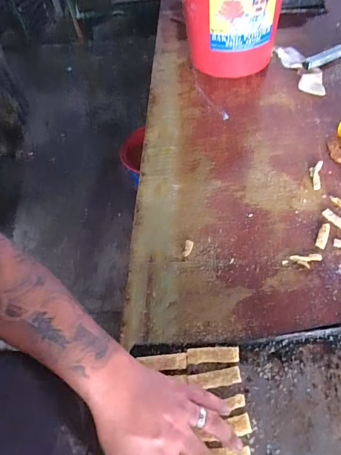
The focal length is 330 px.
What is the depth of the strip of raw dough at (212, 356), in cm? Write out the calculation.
Opposite edges: (186, 356), (239, 354)
Actual span: about 7.6 cm
Span in pixels = sqrt((239 - 186)^2 + (356 - 354)^2) = 53 px
Depth = focal length * actual span / span in pixels = 330 * 7.6 / 53 = 47.3 cm
